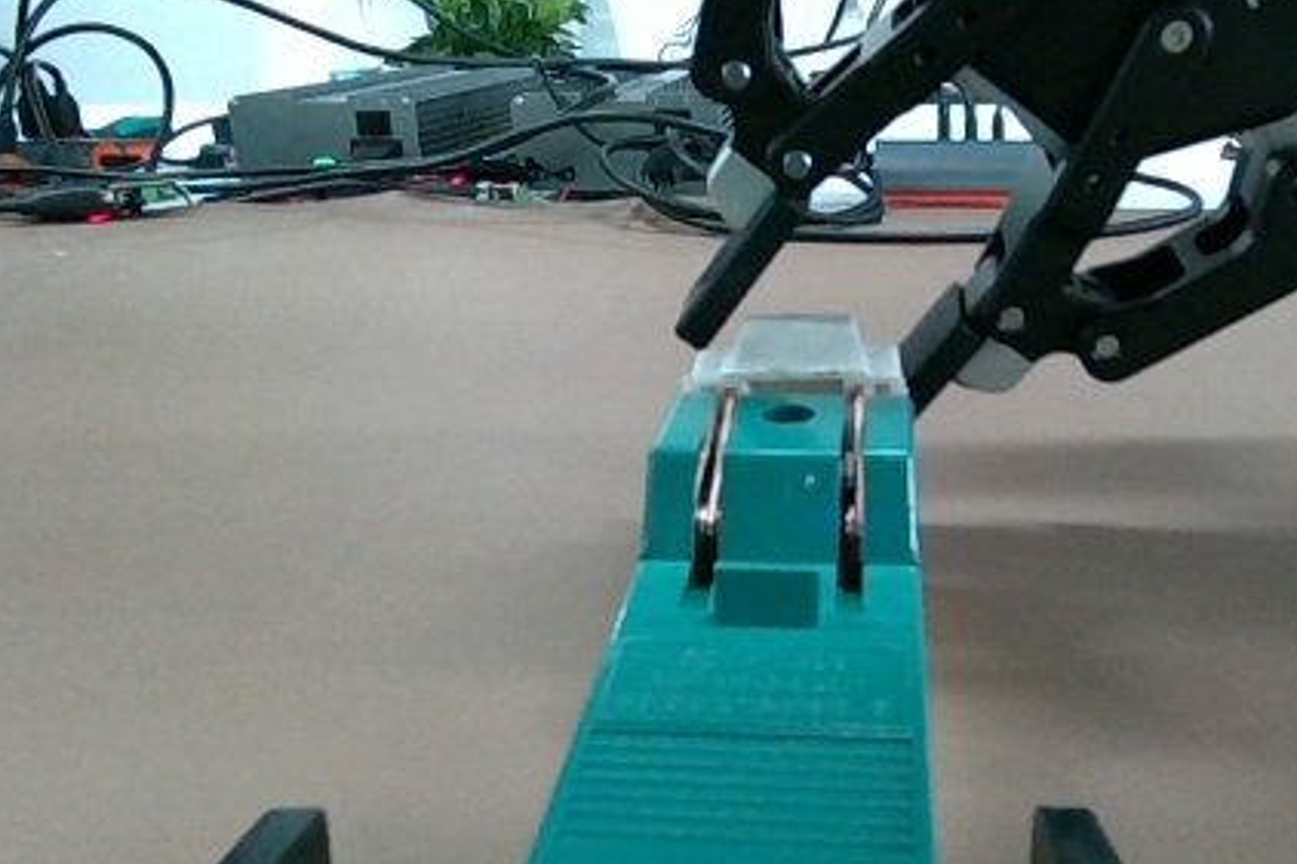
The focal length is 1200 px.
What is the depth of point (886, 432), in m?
0.189
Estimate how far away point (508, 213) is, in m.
0.623
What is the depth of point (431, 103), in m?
0.708
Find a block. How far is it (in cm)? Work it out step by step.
Location: (745, 736)
Opposite edges: (582, 713), (926, 713)
Apparent size = 926 - 582 = 344 px
True size ≈ 4.3 cm
Distance = focal length * true size / apparent size = 1200 * 4.3 / 344 = 15.0 cm
